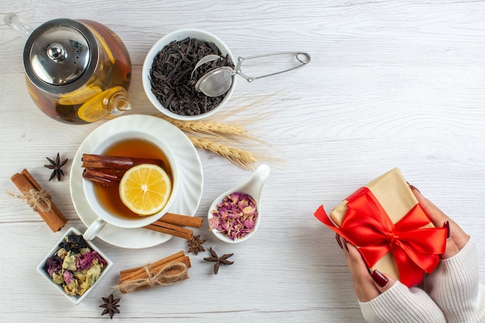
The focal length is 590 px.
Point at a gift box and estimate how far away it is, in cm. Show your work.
Pixel: (389, 228)
Opposite edges: (347, 197), (435, 266)
Apparent span = √((435 − 347)² + (266 − 197)²) = 112 px
Actual span ≈ 12.3 cm
Distance = focal length × actual span / apparent span = 590 × 12.3 / 112 = 64.8 cm
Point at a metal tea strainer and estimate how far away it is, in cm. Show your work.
Pixel: (225, 73)
Opposite edges: (196, 83), (309, 55)
Apparent span = √((309 − 196)² + (83 − 55)²) = 116 px
Actual span ≈ 12.8 cm
Distance = focal length × actual span / apparent span = 590 × 12.8 / 116 = 65.1 cm
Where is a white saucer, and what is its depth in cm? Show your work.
Pixel: (185, 189)
Opposite edges: (86, 226), (185, 136)
Apparent span = √((185 − 86)² + (226 − 136)²) = 134 px
Actual span ≈ 15.0 cm
Distance = focal length × actual span / apparent span = 590 × 15.0 / 134 = 66.0 cm
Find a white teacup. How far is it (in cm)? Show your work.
Pixel: (104, 209)
Opposite edges: (87, 240), (159, 138)
Apparent span = √((159 − 87)² + (240 − 138)²) = 125 px
Actual span ≈ 12.9 cm
Distance = focal length × actual span / apparent span = 590 × 12.9 / 125 = 60.9 cm
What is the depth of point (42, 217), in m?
0.681
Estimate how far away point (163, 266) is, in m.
0.676
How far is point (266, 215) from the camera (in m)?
0.700
